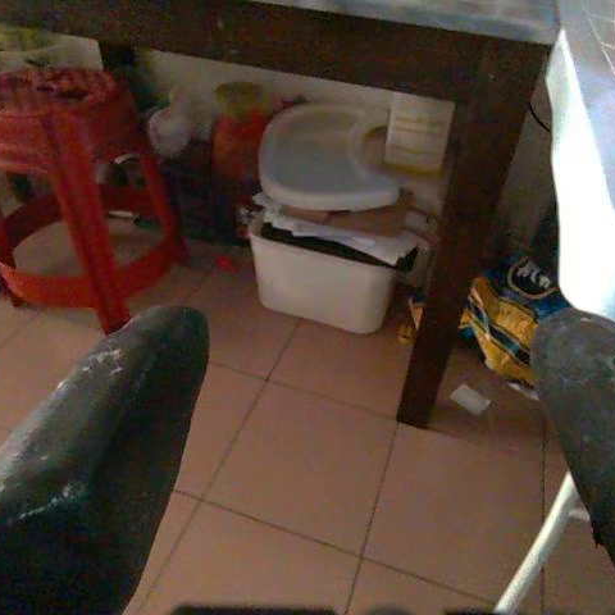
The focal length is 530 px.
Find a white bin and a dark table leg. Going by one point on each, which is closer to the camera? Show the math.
White bin: at (341, 294), depth ≈ 107.9 cm
Dark table leg: at (511, 64), depth ≈ 55.2 cm
Compare the depths: 55.2 < 107.9
Closer to the camera: dark table leg
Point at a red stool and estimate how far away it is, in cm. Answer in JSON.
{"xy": [50, 122], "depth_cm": 87.2}
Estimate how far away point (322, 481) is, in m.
0.89
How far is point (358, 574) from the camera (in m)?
0.79
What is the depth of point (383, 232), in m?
1.01
